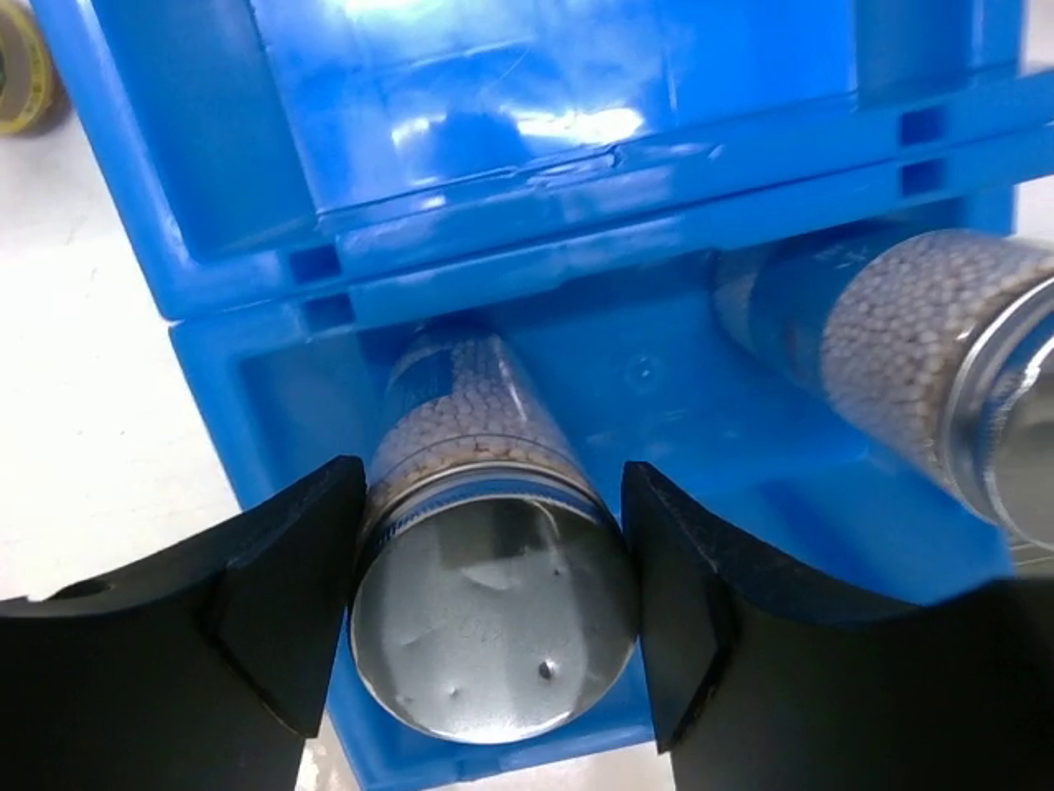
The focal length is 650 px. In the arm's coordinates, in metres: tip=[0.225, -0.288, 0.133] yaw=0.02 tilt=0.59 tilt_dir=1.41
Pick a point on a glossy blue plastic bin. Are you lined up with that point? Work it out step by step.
Glossy blue plastic bin: at (335, 172)
Where the gripper would land: (491, 474)
Offset right in the picture ≈ -0.047 m
Offset up in the picture ≈ 0.070 m
Picture right, in the arm's axes = (cos(yaw), sin(yaw)) = (cos(0.02), sin(0.02)) = (1.000, 0.020)
Picture up, in the arm's axes = (-sin(yaw), cos(yaw)) = (-0.020, 1.000)
Move = offset right * picture right + offset up * picture up = -0.047 * (1.000, 0.020) + 0.070 * (-0.020, 1.000) = (-0.048, 0.069) m
Goal = tip + move = (0.225, -0.288) + (-0.048, 0.069) = (0.177, -0.219) m
Distance to move = sqrt((-0.048)^2 + 0.069^2) = 0.084 m
Lined up (within 0.02 m)? 0.084 >= 0.02, so no
